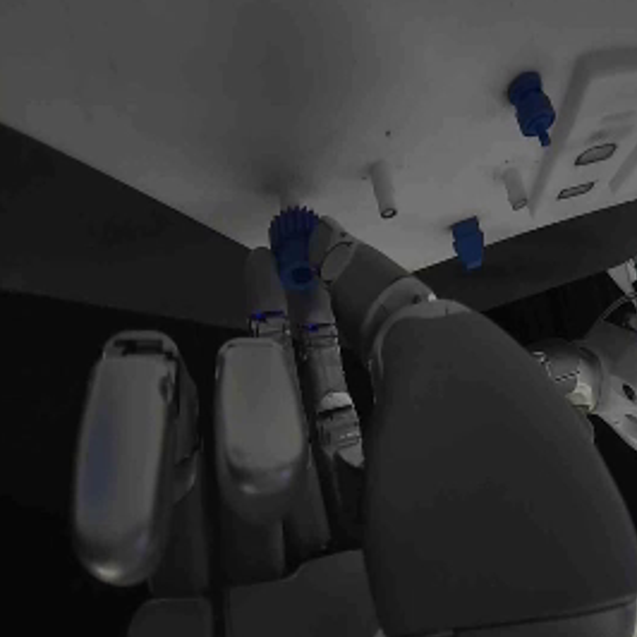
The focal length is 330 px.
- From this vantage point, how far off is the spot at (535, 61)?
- ~81 mm
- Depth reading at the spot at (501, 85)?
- ~91 mm
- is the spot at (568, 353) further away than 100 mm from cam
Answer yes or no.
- yes
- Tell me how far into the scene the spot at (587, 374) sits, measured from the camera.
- ~243 mm
